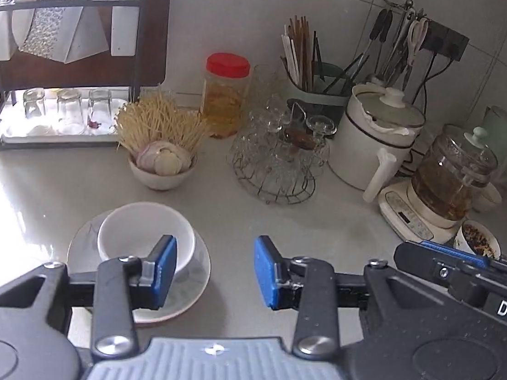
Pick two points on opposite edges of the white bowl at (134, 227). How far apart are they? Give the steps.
True size ≈ 12.3 cm
Edge pixels: (100, 227), (195, 242)
Apparent size = √((195 - 100)² + (242 - 227)²) = 96 px
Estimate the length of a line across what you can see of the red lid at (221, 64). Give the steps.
True size ≈ 9.2 cm
Edge pixels: (206, 62), (250, 68)
Apparent size = √((250 - 206)² + (68 - 62)²) = 44 px
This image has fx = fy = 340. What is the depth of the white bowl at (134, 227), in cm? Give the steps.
Distance from the camera = focal length · true size / apparent size = 340 · 12.3 / 96 = 43.6 cm
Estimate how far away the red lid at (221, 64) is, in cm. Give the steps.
Distance from the camera = focal length · true size / apparent size = 340 · 9.2 / 44 = 71.1 cm
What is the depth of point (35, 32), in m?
0.49
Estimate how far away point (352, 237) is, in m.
0.60
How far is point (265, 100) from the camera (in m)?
0.78
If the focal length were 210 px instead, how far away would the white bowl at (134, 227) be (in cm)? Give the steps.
Distance from the camera = focal length · true size / apparent size = 210 · 12.3 / 96 = 26.9 cm
